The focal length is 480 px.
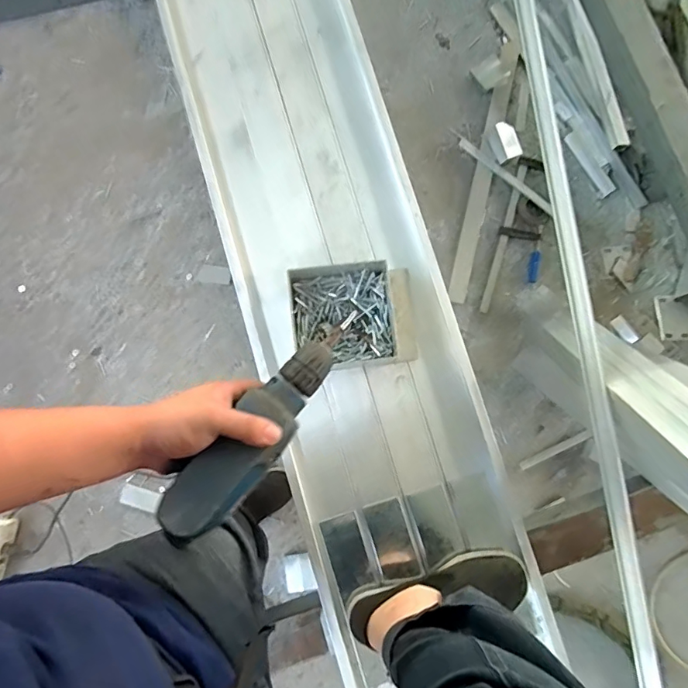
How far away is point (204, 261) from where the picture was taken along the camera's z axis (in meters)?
1.374

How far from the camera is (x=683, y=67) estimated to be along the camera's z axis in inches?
59.94

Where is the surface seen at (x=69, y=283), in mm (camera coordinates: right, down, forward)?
(-764, -169, 1342)

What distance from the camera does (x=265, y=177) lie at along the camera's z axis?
825 mm

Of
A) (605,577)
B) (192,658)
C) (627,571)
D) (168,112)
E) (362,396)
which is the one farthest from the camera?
(168,112)

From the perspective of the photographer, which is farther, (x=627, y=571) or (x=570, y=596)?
(x=570, y=596)

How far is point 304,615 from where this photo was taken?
0.829m

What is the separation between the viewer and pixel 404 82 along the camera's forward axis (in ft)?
4.896

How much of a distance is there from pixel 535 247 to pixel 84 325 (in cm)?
129.7

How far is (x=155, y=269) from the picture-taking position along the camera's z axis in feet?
4.516

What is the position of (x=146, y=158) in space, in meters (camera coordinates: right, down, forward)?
(-0.585, -0.551, 1.432)

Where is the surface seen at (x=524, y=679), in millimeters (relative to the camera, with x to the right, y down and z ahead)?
(142, 265, 380)

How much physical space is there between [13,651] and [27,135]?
1.688 meters

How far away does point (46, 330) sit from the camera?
1324 millimetres

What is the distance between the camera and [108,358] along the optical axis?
131.9cm

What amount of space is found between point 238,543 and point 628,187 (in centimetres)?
145.4

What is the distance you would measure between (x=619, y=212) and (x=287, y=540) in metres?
1.331

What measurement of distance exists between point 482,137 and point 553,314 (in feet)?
1.922

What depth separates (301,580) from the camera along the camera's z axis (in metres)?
1.248

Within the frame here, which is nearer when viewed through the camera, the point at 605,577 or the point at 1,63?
the point at 605,577

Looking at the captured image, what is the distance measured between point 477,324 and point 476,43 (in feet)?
2.985

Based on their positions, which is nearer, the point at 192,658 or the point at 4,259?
the point at 192,658

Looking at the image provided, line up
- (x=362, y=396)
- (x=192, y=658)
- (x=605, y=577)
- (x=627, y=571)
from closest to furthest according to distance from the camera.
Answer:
(x=192, y=658), (x=362, y=396), (x=627, y=571), (x=605, y=577)
